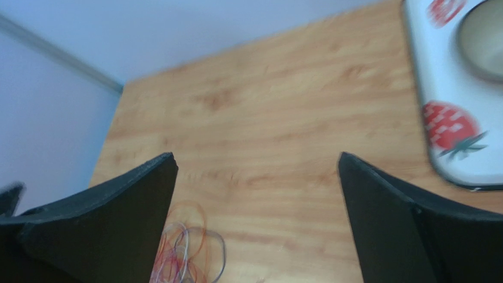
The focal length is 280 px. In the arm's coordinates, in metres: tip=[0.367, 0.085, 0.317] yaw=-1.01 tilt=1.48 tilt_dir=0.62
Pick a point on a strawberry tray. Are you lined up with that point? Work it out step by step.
Strawberry tray: pixel (477, 114)
Spot straight below the gripper: (370, 247)
Offset right in the image ≈ 0.170 m
Offset up in the image ≈ 0.146 m
Image right, in the arm's axes = (cos(yaw), sin(yaw)) = (cos(-1.01), sin(-1.01)) = (0.532, -0.847)
Image up, in the arm's axes = (-sin(yaw), cos(yaw)) = (0.847, 0.532)
Move = offset right × image right + offset up × image up = 0.170 × (0.532, -0.847) + 0.146 × (0.847, 0.532) = (0.214, -0.066) m
New position = tip + move = (0.367, 0.085) + (0.214, -0.066) = (0.581, 0.019) m
Length of the move = √(0.214² + (-0.066)²) = 0.224 m
Lined up (within 0.02 m)? 0.224 ≥ 0.02, so no
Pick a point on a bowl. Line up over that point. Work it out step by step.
Bowl: pixel (496, 32)
Spot straight below the gripper: (370, 247)
Offset right in the image ≈ 0.218 m
Offset up in the image ≈ 0.230 m
Image right, in the arm's axes = (cos(yaw), sin(yaw)) = (cos(-1.01), sin(-1.01)) = (0.532, -0.847)
Image up, in the arm's axes = (-sin(yaw), cos(yaw)) = (0.847, 0.532)
Move = offset right × image right + offset up × image up = 0.218 × (0.532, -0.847) + 0.230 × (0.847, 0.532) = (0.311, -0.062) m
New position = tip + move = (0.367, 0.085) + (0.311, -0.062) = (0.678, 0.023) m
Length of the move = √(0.311² + (-0.062)²) = 0.317 m
Lined up before the move (within 0.02 m)? 0.317 ≥ 0.02, so no
